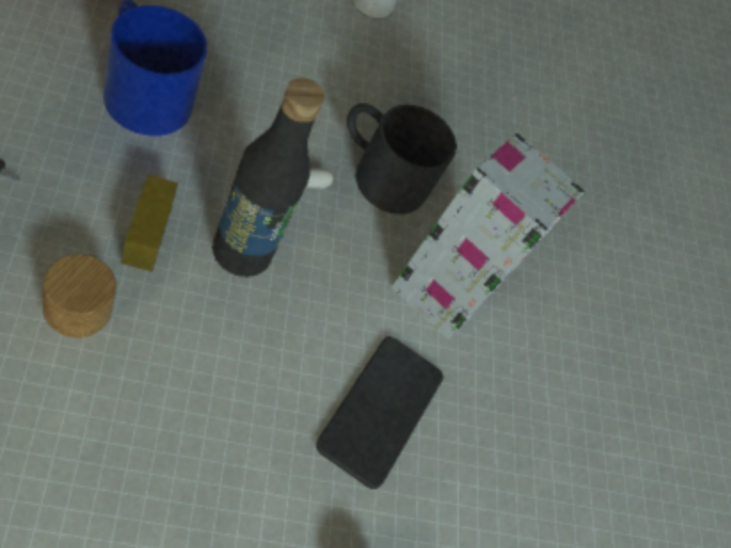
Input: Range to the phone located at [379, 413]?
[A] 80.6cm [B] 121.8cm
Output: [A] 80.6cm
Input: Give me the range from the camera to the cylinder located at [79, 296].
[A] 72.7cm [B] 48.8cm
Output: [A] 72.7cm
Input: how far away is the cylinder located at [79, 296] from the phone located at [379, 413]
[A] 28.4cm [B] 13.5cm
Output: [A] 28.4cm
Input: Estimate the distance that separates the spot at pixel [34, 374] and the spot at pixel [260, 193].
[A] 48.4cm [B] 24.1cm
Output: [B] 24.1cm
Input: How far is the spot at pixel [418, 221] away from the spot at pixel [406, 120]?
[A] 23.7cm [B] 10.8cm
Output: [B] 10.8cm
